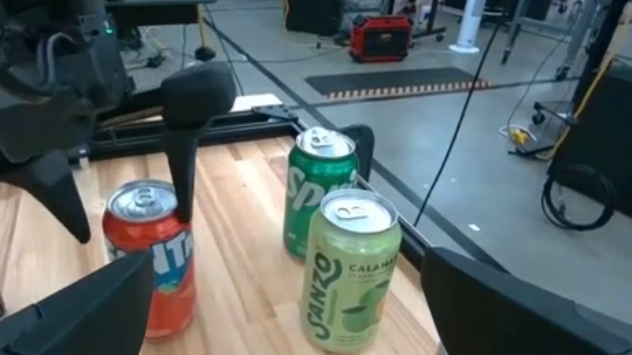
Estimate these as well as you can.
Measured from the fingertips, the red can at <143, 226> is 21.1 cm away.
The off-center distance of the green can at <354, 228> from the gripper centerline is 5.8 cm right.
From where the picture was taken, the green can at <354, 228> is about 30.1 cm away.
